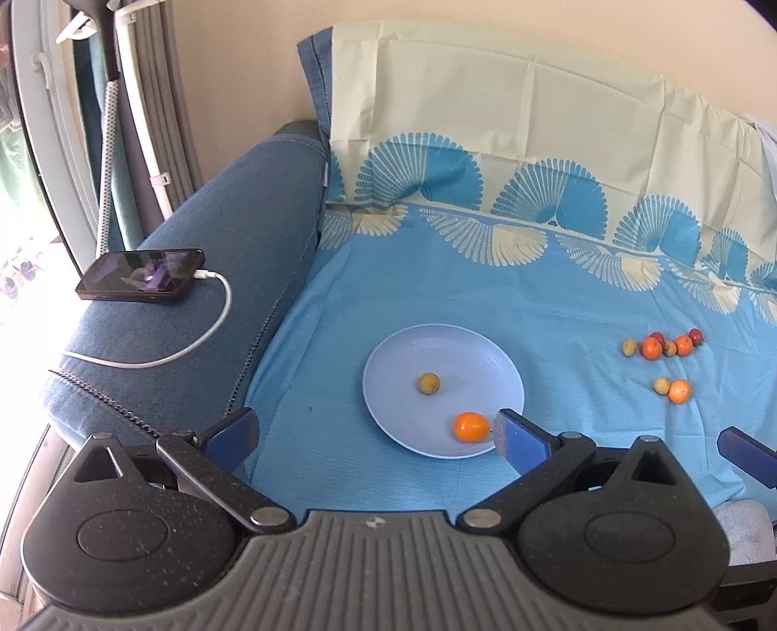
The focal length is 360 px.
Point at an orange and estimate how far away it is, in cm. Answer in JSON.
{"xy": [471, 427], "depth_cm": 37.6}
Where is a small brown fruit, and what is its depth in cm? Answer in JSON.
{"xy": [429, 384], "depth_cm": 42.7}
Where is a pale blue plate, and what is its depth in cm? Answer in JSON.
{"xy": [403, 355], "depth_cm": 46.9}
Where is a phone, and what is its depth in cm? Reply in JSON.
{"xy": [141, 275], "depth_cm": 32.4}
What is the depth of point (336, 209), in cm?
71.4
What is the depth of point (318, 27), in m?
0.626
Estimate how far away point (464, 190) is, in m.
0.686
